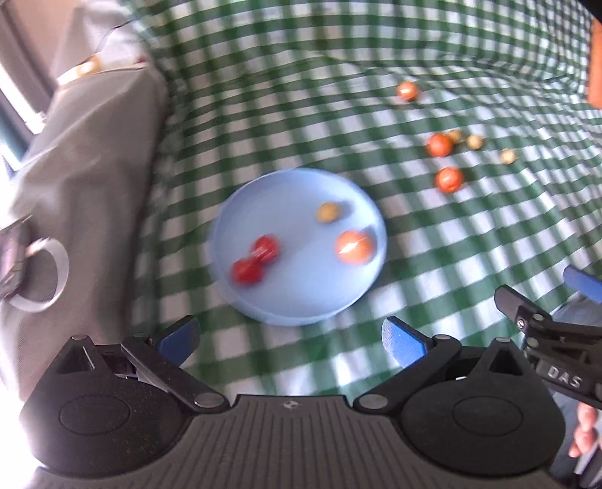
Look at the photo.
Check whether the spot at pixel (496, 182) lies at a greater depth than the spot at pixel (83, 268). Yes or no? Yes.
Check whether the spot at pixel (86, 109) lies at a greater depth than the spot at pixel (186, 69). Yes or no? No.
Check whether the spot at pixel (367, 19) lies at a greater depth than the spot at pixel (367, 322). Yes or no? Yes.
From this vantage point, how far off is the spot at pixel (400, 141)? About 396 millimetres.
